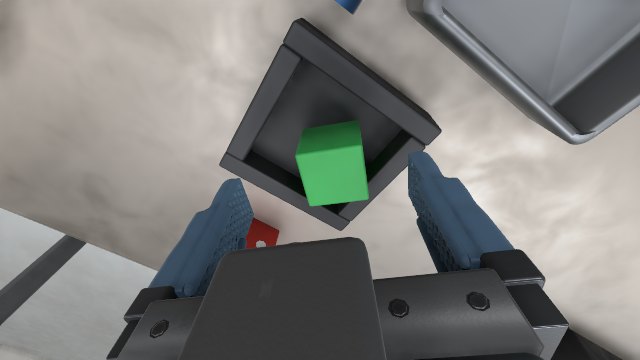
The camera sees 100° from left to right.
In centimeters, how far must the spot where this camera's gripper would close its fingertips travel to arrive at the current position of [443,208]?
7.1

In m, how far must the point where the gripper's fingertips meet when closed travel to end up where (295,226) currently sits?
0.144

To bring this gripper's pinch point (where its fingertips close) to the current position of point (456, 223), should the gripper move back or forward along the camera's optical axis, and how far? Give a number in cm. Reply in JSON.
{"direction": "back", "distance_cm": 6.2}

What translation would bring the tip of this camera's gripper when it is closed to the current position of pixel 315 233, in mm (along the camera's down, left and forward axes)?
(55, 8, 137)

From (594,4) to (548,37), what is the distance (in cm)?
2.6

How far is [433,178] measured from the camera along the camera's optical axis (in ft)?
0.395

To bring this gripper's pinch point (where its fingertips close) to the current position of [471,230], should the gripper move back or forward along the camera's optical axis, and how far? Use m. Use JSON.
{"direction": "back", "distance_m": 0.067}

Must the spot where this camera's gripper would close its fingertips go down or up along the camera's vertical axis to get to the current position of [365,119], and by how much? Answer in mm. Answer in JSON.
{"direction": "up", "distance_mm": 50}

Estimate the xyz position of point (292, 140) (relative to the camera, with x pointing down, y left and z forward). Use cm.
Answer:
(-3.2, 2.3, 22.1)

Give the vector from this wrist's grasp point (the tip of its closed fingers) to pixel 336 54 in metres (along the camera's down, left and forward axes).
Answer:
(-0.079, -0.007, 0.004)

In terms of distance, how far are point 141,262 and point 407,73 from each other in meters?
0.375

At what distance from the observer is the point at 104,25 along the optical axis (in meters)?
0.193

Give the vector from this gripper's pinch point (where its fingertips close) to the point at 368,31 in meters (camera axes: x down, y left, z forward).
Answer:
(-0.105, -0.030, 0.027)

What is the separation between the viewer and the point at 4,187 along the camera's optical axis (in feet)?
0.942

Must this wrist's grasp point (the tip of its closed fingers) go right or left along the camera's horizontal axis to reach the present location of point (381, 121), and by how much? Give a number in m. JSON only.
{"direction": "right", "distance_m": 0.044}

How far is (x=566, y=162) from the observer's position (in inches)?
9.02

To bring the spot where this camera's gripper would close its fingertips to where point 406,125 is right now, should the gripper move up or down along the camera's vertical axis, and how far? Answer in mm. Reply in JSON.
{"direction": "up", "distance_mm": 41}

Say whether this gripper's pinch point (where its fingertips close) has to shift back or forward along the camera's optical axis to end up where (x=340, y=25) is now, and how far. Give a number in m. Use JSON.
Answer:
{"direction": "forward", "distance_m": 0.026}

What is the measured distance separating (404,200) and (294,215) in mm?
112

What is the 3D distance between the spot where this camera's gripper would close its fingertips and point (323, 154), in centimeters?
2.7
